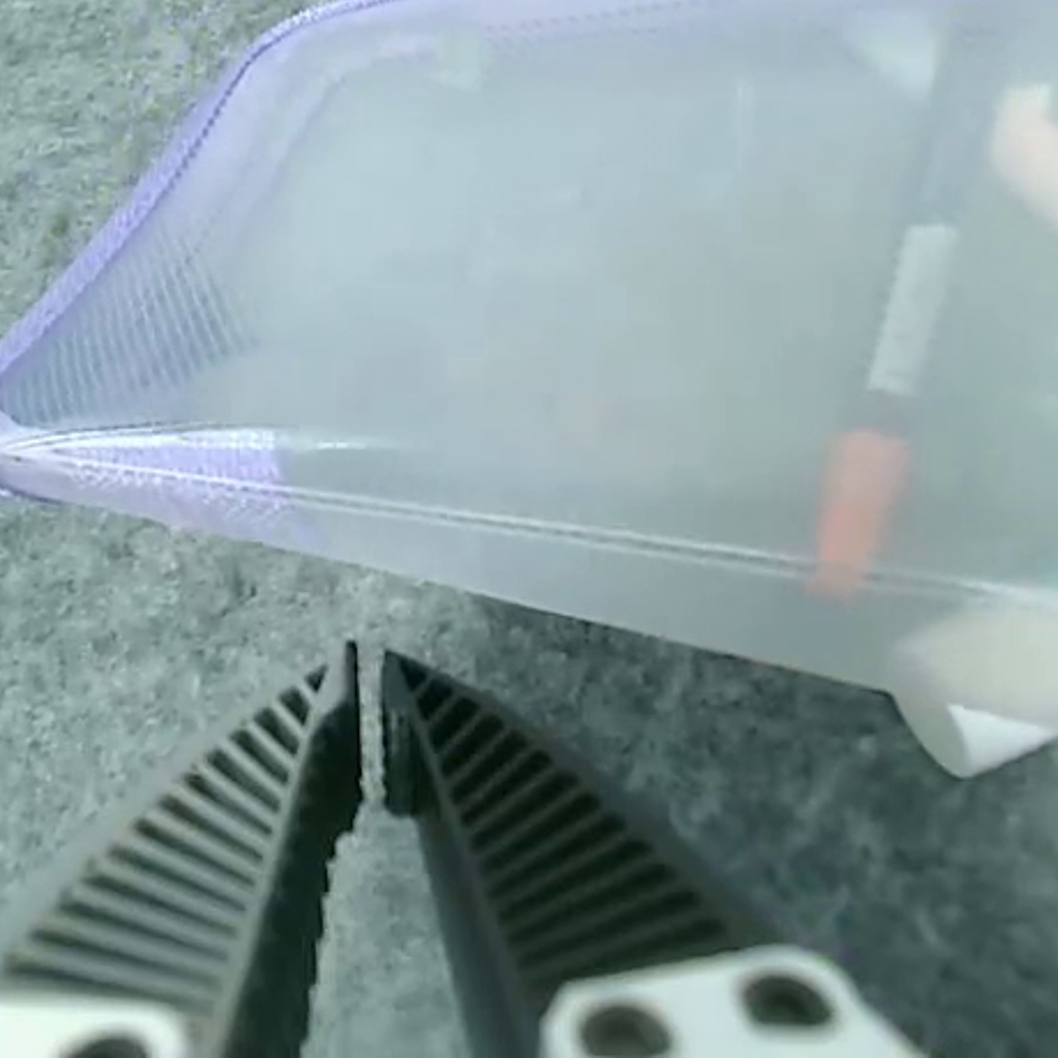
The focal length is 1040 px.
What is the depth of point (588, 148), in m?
0.20
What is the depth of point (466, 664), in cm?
16.8
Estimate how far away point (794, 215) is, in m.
0.18
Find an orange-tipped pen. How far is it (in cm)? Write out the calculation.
Location: (858, 494)
Endpoints: (835, 590), (875, 431)
Apparent span = sqrt((875 - 835)^2 + (590 - 431)^2) = 164 px
Real span ≈ 2.6 cm
Distance = focal length * real span / apparent span = 1040 * 2.6 / 164 = 16.5 cm
